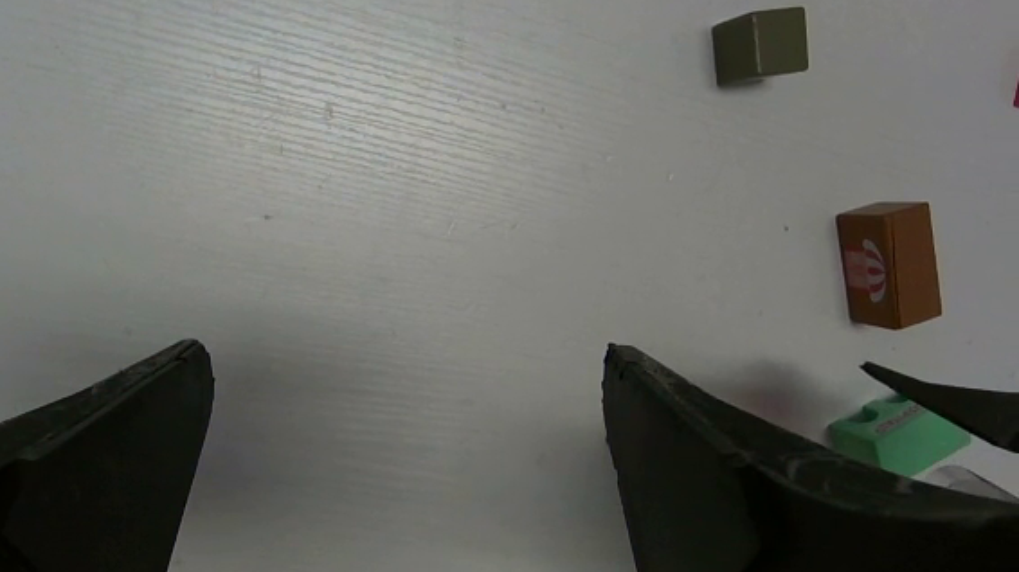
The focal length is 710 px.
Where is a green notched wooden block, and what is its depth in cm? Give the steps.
Pixel: (760, 44)
Edge pixels: (756, 11), (765, 75)
Span in pixels = sqrt((765 - 756)^2 + (75 - 11)^2) = 65 px
Physical span: about 2.9 cm
Distance = focal length * physical span / span in pixels = 710 * 2.9 / 65 = 31.7 cm
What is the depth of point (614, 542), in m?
0.359
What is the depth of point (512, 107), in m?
0.322
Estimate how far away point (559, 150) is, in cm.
33.0
